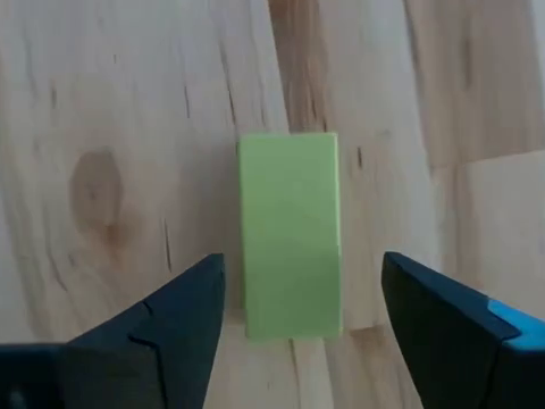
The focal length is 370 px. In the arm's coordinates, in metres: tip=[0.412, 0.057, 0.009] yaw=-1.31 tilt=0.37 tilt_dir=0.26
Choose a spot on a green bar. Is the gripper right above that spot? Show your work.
Green bar: pixel (290, 234)
Spot straight below the gripper: (305, 268)
Offset right in the picture ≈ -0.005 m
Offset up in the picture ≈ 0.010 m
Picture right, in the arm's axes = (cos(yaw), sin(yaw)) = (cos(-1.31), sin(-1.31)) = (0.258, -0.966)
Picture up, in the arm's axes = (-sin(yaw), cos(yaw)) = (0.966, 0.258)
Move = offset right · picture right + offset up · picture up = -0.005 · (0.258, -0.966) + 0.010 · (0.966, 0.258) = (0.008, 0.007) m
Goal = tip + move = (0.412, 0.057) + (0.008, 0.007) = (0.420, 0.064) m
Length of the move = √(0.008² + 0.007²) = 0.011 m
Lined up (within 0.02 m)? 0.011 < 0.02, so yes
